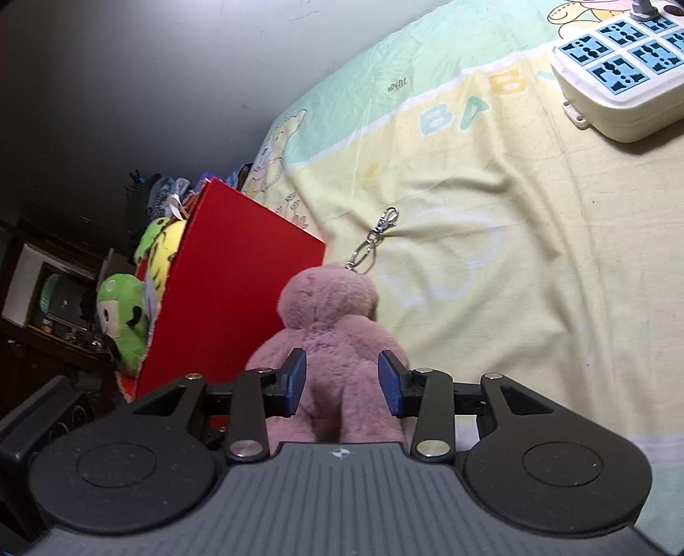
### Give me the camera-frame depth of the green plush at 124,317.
~30.3 cm

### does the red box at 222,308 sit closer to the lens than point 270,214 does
Yes

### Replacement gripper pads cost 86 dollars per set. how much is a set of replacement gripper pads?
86 dollars

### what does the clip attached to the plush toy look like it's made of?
shiny metal

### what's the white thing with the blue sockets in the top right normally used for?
plugging in electrical devices

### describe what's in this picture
A black gripper is positioned around a fuzzy pinkish-purple plush with a metal clip, next to a red box with colorful plush toys in it, on a pastel cartoon-print cloth with a white power strip at the top right.

